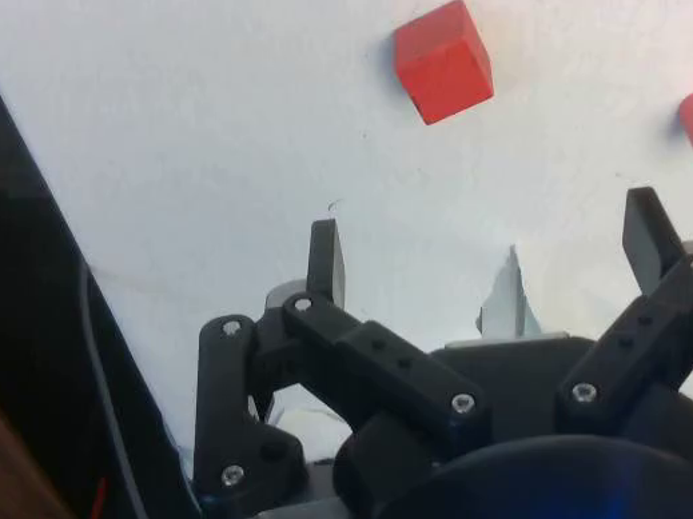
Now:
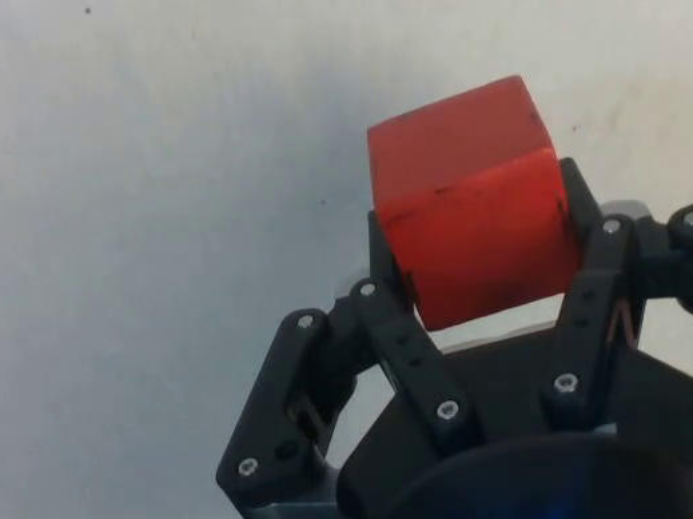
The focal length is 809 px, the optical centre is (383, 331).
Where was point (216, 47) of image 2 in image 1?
out of view
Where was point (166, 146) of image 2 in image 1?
[261, 18]
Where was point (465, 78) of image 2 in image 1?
out of view
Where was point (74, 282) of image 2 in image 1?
[199, 116]
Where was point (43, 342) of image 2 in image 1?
[178, 159]
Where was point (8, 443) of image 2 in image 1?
[155, 232]
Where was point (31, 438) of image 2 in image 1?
[170, 228]
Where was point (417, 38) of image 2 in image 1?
out of view
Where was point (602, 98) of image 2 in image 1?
out of view
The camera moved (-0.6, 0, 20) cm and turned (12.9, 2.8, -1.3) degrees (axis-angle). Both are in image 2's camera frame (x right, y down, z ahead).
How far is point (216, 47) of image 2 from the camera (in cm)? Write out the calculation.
Same point in image 1: out of view, so can't triangulate
Estimated depth ~ 34.7 cm
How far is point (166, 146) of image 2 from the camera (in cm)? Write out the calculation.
Same point in image 1: (261, 18)
Lens distortion: small
With the camera's turn undone = (261, 18) rotated by (-12.9, -2.8, 1.3) degrees = (233, 209)
Shift in x = 233 - 166 = 67 px
Pixels from centre = 233 - 383 = -150 px
Depth = (focal length * move right - pixels from centre * move ahead) / shift = (809 * (-0.6) - (-150) * 20) / 67 = (-485.4 - (-3000)) / 67 = 2514.6 / 67 = 37.5 cm
